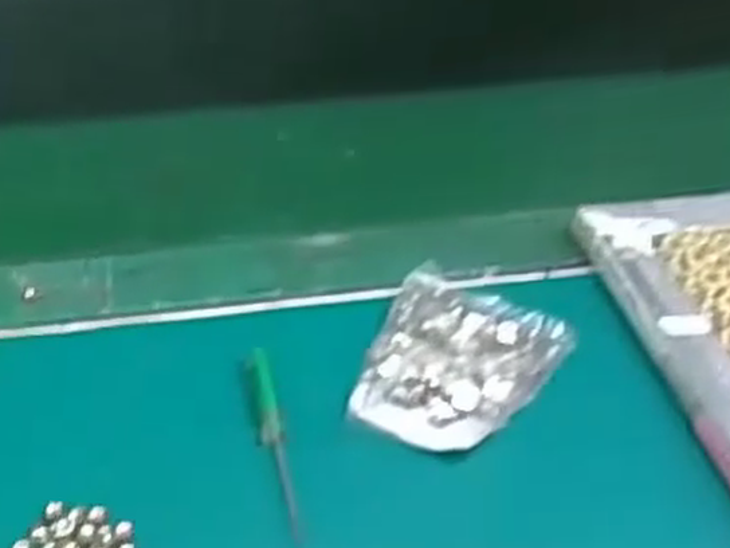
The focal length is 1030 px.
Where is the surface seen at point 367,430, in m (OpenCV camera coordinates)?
(-0.002, 0.080, 0.538)

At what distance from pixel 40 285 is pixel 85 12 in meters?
0.399

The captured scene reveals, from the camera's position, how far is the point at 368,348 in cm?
57.3

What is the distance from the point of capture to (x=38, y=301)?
0.556m

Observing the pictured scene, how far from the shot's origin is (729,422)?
0.567 metres

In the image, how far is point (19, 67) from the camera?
34.57 inches

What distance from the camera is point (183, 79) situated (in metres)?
0.921

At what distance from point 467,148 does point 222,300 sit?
0.409 metres

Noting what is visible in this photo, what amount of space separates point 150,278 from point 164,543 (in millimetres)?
162

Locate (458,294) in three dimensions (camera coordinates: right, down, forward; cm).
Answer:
(4.8, 1.2, 60.3)

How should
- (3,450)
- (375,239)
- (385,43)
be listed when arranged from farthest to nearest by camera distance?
(385,43), (375,239), (3,450)

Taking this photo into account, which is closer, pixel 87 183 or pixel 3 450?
pixel 3 450

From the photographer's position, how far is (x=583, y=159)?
904 mm

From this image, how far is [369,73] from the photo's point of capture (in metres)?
0.937

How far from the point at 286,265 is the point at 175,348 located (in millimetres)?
91

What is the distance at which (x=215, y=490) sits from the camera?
51.0 cm

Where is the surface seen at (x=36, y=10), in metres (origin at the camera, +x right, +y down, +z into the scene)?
(-0.288, -0.232, 0.866)

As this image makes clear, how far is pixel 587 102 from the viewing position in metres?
0.900

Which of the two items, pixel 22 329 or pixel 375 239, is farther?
pixel 375 239

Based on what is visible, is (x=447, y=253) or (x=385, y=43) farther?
(x=385, y=43)

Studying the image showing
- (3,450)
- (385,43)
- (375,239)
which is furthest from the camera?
(385,43)

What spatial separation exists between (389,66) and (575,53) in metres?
0.199

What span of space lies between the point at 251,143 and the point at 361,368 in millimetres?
209
